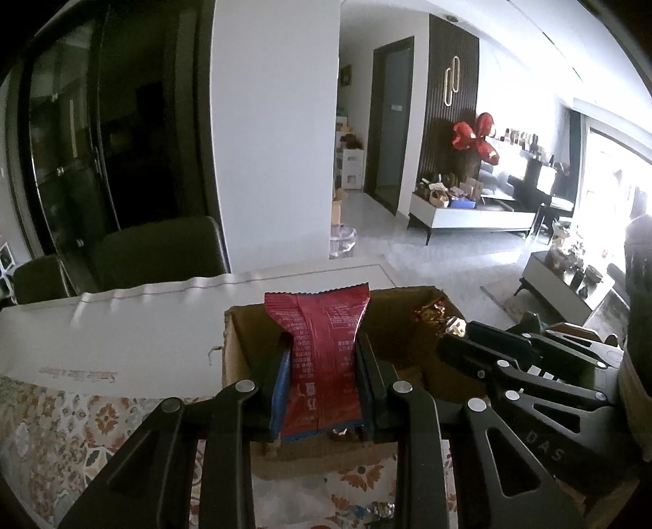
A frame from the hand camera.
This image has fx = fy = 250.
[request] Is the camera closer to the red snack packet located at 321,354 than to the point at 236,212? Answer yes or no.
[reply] Yes
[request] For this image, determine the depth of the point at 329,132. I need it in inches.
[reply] Roughly 43.1 in.
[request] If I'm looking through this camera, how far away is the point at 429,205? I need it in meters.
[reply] Its depth is about 2.021 m.
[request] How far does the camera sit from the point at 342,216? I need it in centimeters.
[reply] Estimated at 264.7 cm.
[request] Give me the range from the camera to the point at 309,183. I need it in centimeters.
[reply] It's about 123.3 cm away.
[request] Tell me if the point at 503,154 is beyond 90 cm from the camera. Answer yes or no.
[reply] Yes
